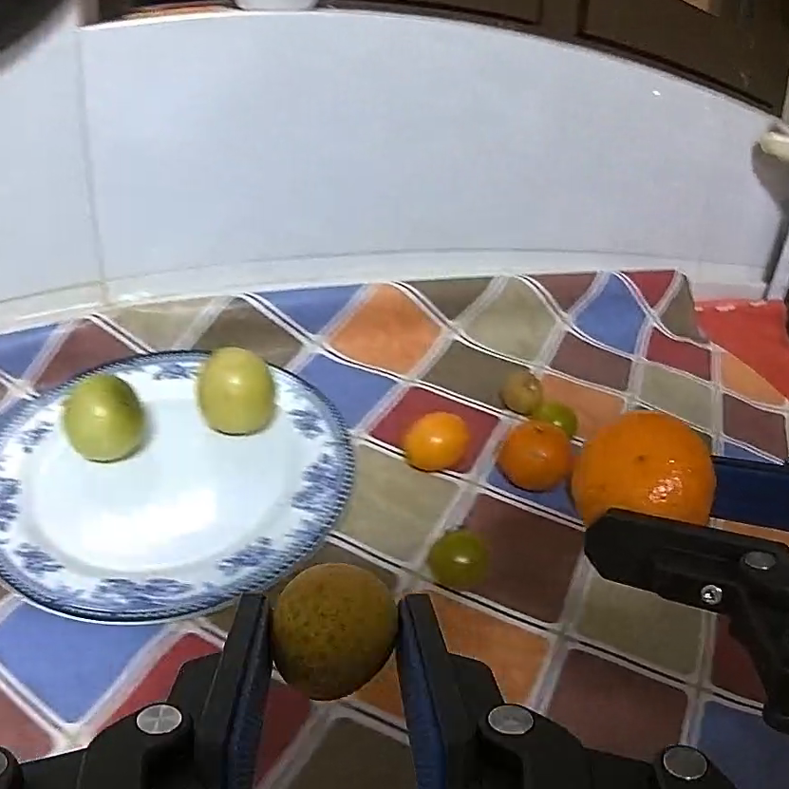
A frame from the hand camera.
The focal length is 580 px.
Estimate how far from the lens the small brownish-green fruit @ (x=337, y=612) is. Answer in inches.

4.2 in.

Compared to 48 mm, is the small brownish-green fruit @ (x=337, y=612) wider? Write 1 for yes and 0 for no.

0

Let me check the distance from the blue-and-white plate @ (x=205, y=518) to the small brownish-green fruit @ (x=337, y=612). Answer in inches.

7.8 in.

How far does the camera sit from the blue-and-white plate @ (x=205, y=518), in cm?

29.5 cm.

